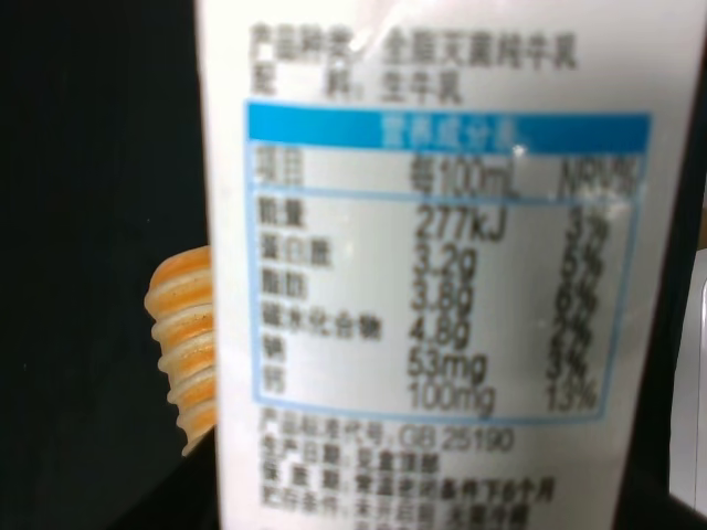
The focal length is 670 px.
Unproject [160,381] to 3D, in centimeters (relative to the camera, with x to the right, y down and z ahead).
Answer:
(-10.6, 6.6, 37.2)

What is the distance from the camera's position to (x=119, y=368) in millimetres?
375

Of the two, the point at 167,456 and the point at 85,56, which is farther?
the point at 85,56

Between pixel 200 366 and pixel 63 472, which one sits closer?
pixel 200 366

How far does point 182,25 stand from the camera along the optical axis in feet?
1.43

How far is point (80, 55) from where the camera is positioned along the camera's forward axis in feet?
1.42

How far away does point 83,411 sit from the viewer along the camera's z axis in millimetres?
367

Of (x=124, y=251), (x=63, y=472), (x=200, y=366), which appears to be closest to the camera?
(x=200, y=366)

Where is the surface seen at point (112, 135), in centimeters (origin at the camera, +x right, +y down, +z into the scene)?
(-15.0, -7.9, 42.2)

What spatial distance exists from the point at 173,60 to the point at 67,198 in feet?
0.36

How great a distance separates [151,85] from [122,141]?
42mm

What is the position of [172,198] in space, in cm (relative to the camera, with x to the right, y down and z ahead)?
(-10.9, -3.9, 41.0)

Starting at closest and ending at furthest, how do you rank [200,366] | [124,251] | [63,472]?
[200,366], [63,472], [124,251]

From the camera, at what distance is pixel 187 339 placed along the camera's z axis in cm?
31.8

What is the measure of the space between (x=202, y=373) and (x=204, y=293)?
38mm

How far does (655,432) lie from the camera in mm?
344

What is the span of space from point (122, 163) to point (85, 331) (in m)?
0.11

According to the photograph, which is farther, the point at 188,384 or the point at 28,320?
the point at 28,320

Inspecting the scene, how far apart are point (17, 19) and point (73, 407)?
0.845 feet

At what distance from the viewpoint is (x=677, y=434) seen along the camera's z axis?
352 mm

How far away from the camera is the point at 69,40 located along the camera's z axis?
0.44m

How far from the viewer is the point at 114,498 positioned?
0.35 metres

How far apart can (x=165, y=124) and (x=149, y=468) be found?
207 mm
